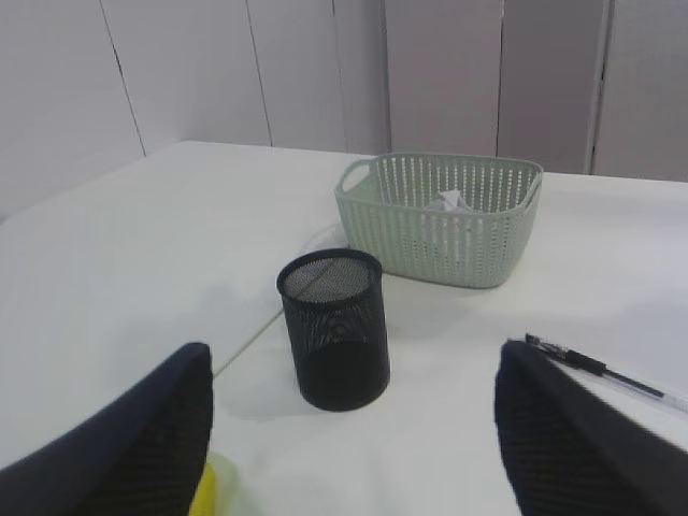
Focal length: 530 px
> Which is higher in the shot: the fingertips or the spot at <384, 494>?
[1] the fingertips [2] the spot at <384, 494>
[1] the fingertips
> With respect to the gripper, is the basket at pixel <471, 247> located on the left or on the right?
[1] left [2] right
[2] right
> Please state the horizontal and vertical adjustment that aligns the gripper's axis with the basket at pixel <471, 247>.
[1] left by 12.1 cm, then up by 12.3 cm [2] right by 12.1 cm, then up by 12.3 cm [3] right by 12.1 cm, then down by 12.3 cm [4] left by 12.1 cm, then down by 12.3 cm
[3] right by 12.1 cm, then down by 12.3 cm
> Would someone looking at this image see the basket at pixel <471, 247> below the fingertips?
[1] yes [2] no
[2] no
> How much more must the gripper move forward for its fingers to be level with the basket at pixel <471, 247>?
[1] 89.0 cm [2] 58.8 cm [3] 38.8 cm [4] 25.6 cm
[3] 38.8 cm
